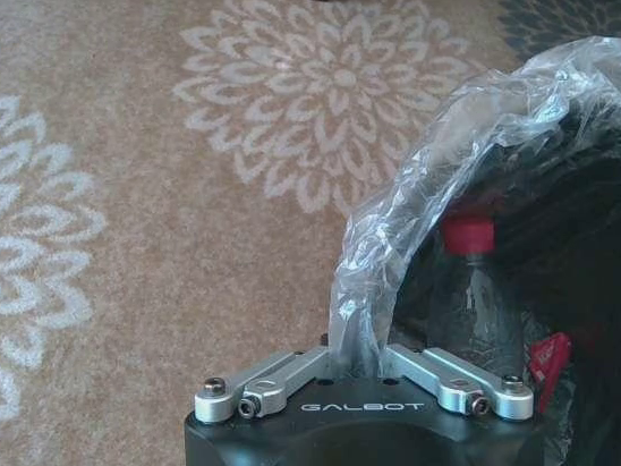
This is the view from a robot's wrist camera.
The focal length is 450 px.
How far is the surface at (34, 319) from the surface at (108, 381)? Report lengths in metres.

My estimate is 0.097m.

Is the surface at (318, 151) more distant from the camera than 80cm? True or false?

false

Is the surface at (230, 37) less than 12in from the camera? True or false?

false

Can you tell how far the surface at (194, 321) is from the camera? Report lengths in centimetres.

Depth: 46.1cm.

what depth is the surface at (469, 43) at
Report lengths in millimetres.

696mm, roughly.

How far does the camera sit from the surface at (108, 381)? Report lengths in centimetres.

42.7cm, roughly.

